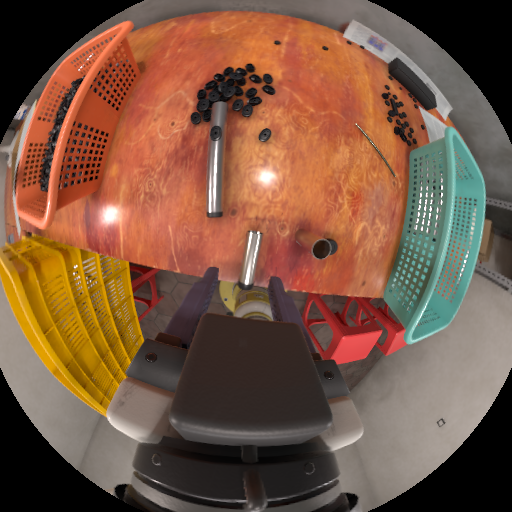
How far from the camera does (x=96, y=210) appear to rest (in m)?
0.201

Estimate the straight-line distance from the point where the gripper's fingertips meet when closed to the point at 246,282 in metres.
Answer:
0.062

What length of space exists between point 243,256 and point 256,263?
2.0 cm

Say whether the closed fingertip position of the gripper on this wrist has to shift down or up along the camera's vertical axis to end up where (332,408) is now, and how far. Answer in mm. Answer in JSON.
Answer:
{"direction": "down", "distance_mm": 27}

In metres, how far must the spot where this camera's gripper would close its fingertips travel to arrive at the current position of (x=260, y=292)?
0.666

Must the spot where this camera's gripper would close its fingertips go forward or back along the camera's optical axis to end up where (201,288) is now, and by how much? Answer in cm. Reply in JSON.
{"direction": "back", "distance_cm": 5.0}

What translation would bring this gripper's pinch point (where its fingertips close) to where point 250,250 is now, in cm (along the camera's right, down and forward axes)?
(0.5, -3.0, 4.7)

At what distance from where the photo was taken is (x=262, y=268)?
9.70 inches

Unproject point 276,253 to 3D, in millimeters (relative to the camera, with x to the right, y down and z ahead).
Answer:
(29, -4, 240)

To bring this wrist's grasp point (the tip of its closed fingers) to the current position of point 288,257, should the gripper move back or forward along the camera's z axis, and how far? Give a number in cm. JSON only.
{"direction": "forward", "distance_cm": 7.6}

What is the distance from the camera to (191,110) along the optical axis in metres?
0.168

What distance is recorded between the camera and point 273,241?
0.770ft

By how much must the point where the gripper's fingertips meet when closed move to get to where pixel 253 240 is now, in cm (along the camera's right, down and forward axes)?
(0.9, -4.3, 4.3)

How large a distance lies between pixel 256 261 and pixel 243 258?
18 millimetres

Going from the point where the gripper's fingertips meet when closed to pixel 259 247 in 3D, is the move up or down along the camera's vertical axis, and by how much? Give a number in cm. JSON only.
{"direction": "up", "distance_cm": 3.4}

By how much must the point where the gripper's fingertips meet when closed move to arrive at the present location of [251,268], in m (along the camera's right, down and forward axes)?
(0.006, -0.007, 0.055)

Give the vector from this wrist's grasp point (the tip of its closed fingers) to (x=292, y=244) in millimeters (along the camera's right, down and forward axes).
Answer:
(65, -40, 70)

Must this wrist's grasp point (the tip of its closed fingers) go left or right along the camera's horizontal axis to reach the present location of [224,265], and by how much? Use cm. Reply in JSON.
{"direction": "left", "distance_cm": 3.4}

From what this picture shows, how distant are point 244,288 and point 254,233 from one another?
77mm

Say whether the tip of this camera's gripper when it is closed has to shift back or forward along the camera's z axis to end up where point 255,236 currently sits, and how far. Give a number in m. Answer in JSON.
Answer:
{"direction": "forward", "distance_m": 0.042}
